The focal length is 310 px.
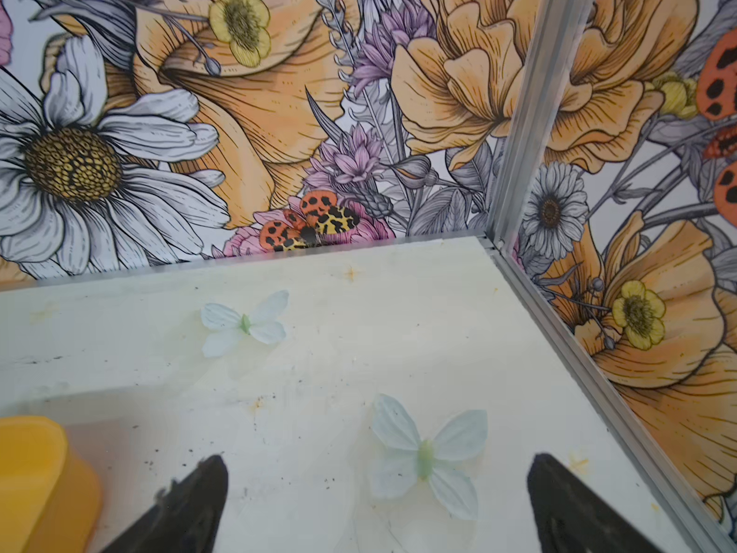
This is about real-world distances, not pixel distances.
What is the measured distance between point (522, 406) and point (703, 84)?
0.283 meters

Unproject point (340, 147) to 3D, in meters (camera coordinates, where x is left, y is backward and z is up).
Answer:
(0.037, -0.429, 0.161)

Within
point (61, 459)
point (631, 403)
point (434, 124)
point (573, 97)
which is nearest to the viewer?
point (61, 459)

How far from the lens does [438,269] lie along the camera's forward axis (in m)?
0.416

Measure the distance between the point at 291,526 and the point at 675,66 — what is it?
45.9 centimetres

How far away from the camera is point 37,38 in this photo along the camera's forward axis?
323 mm

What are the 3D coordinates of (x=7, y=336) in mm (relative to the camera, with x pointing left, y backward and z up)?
(402, -362, -63)

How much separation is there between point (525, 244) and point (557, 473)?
44.1 centimetres

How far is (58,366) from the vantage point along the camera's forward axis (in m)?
0.331

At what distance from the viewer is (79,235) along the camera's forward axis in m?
0.453

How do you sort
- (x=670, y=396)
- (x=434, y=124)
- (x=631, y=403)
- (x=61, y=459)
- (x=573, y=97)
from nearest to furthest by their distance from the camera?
1. (x=61, y=459)
2. (x=670, y=396)
3. (x=631, y=403)
4. (x=573, y=97)
5. (x=434, y=124)

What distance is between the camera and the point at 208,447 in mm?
266

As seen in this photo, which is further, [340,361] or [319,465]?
[340,361]

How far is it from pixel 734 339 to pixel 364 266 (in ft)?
1.160

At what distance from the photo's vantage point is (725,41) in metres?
0.227

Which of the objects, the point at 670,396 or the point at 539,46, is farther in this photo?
the point at 539,46

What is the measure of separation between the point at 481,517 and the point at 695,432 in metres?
0.218

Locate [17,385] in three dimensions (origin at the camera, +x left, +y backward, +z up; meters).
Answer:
(0.345, -0.317, -0.101)

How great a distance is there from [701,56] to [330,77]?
337mm

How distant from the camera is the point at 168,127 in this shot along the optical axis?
0.386 meters

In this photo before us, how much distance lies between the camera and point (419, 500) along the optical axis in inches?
9.19

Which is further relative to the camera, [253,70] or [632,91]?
[253,70]

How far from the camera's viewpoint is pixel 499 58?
388 millimetres
